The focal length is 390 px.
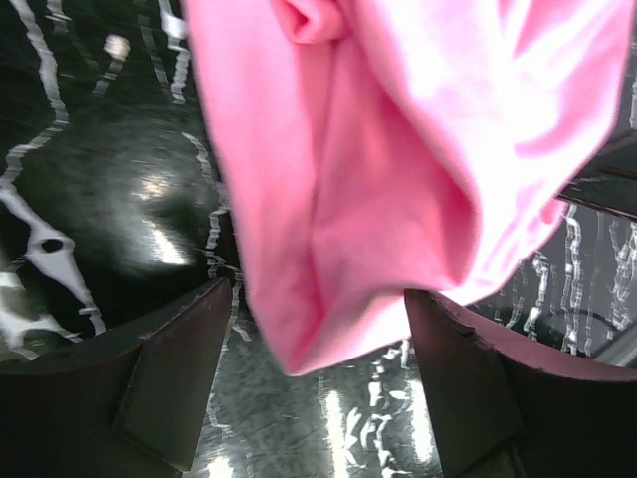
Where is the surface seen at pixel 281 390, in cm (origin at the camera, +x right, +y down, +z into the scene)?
(-1.8, 6.7, 17.6)

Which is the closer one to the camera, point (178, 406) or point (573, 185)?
point (178, 406)

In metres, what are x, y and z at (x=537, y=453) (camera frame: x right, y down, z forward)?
(0.036, 0.035, 0.064)

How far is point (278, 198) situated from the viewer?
153 mm

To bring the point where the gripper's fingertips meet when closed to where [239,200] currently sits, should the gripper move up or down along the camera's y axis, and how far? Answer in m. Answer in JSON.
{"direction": "up", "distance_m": 0.035}

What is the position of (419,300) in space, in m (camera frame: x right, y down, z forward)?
(0.034, 0.020, 0.133)

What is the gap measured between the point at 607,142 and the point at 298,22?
193mm

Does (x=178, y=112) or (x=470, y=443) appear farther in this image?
(x=178, y=112)

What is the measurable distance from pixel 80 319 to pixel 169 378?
5.2cm

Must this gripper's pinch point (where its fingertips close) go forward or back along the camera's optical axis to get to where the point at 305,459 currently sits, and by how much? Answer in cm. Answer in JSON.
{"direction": "forward", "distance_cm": 4.0}

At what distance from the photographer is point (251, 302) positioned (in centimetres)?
15.5

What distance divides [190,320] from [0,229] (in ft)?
0.20

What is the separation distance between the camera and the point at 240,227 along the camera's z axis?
0.15 m

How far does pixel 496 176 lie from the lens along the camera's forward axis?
138 millimetres

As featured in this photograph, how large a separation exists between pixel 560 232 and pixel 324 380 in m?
0.23

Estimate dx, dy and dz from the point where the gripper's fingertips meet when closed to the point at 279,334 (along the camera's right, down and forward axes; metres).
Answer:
(-0.015, 0.018, 0.008)

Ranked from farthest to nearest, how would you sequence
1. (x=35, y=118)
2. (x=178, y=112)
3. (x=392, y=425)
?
(x=392, y=425), (x=178, y=112), (x=35, y=118)

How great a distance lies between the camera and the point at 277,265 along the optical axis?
156mm

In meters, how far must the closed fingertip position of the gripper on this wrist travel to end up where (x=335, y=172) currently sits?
0.05

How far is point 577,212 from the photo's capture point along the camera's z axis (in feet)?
1.02

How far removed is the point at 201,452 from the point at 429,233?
0.13 m

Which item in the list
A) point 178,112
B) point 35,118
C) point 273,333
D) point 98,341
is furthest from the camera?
point 273,333

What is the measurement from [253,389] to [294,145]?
0.343 feet

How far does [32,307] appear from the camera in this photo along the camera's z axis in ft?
0.39

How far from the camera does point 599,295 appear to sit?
1.181 ft

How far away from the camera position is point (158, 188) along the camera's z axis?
135 millimetres

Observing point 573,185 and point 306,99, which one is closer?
point 306,99
